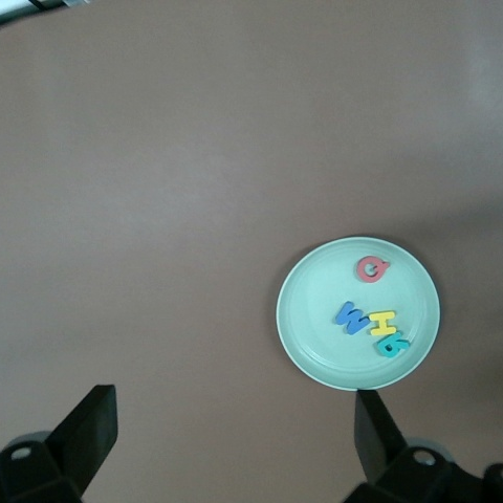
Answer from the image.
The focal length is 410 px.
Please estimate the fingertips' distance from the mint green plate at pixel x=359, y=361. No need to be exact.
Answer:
Close to 16 inches.
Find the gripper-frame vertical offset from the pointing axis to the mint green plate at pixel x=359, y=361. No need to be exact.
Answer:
You'd move 4 inches down.
